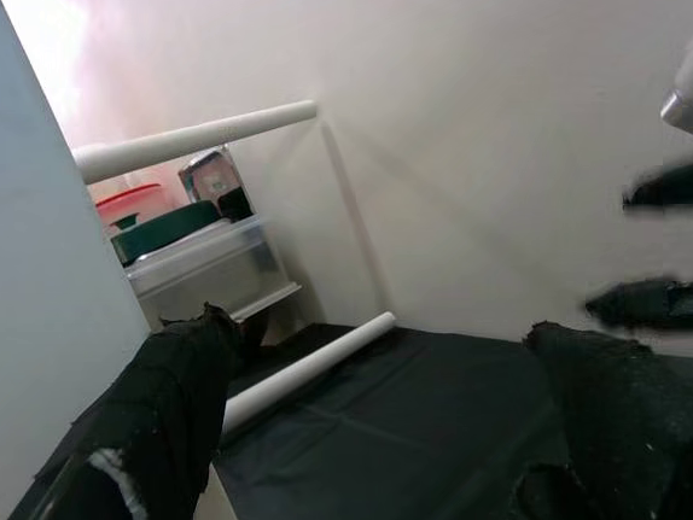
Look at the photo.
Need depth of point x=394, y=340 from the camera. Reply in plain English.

The distance between the lens and point x=394, y=340 is 78.8 centimeters.

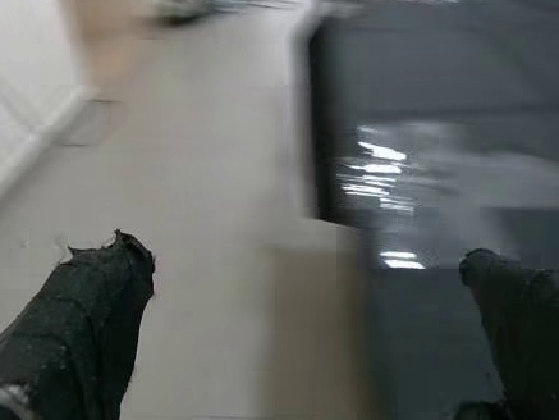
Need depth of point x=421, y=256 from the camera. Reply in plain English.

The distance between the lens and point x=421, y=256 is 26.5 centimeters.

